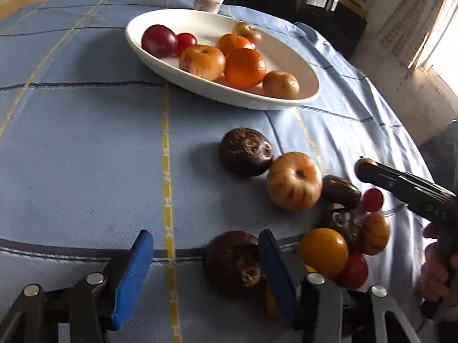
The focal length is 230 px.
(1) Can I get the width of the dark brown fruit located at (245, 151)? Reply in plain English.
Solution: Measured across, the dark brown fruit located at (245, 151) comes to 4.2 cm.
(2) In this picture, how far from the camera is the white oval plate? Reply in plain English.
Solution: Seen from the camera, the white oval plate lies at a depth of 31.3 cm.
